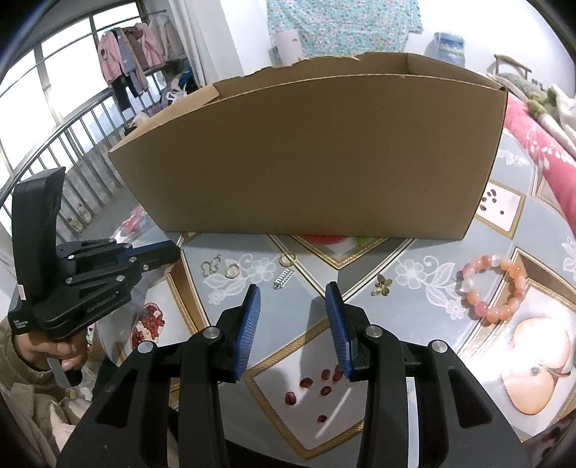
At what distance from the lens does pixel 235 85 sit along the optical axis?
0.274 metres

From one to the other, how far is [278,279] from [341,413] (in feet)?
0.324

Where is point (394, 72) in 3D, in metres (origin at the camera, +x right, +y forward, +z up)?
(0.133, 0.209, 0.218)

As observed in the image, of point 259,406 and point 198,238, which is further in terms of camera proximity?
point 198,238

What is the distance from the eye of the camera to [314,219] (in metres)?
0.156

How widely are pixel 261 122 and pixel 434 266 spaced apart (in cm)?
14.2

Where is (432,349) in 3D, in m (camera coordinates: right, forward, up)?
(0.052, 0.063, -0.042)

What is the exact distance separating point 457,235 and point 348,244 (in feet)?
0.283

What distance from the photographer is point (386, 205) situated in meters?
0.130

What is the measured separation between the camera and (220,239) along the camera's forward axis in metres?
0.196

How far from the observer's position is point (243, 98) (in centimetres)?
9.2

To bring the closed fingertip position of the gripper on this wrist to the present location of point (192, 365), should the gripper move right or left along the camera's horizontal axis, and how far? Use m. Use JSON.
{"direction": "left", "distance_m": 0.035}

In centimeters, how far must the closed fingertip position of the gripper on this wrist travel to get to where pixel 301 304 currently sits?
1.3

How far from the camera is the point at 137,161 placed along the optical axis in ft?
0.463

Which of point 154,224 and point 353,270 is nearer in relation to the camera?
point 353,270

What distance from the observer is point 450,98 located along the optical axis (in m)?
0.066

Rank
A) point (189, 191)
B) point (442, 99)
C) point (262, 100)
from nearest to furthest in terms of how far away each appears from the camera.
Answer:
point (442, 99) < point (262, 100) < point (189, 191)

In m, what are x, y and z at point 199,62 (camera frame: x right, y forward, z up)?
(-0.777, 1.265, 1.434)

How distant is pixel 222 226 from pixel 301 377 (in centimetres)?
13.7

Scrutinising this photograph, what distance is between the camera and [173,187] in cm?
15.8

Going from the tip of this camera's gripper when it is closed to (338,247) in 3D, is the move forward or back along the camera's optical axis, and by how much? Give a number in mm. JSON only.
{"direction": "forward", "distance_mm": 33}

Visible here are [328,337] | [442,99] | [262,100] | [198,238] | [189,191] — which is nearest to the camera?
[442,99]

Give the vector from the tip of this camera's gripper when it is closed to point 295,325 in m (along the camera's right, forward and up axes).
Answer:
(0.000, 0.001, -0.018)

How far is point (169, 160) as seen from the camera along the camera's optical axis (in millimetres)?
135

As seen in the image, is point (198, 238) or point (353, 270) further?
point (198, 238)

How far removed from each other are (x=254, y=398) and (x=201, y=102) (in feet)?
1.148

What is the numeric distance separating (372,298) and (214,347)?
9.8cm
